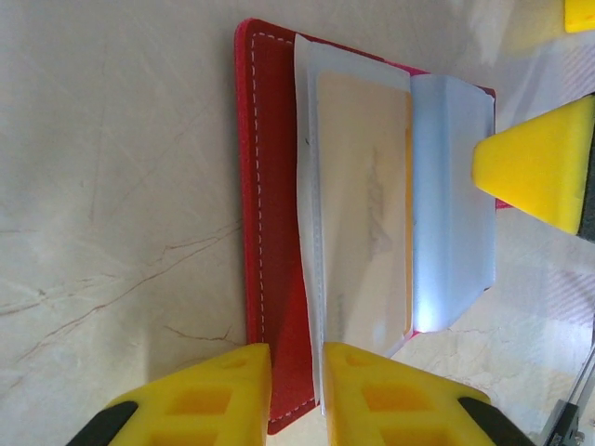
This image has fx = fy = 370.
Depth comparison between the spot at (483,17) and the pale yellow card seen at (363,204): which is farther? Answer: The spot at (483,17)
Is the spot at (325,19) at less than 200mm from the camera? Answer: Yes
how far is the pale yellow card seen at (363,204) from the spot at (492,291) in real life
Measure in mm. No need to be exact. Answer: 161mm
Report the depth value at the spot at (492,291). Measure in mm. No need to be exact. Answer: 219mm
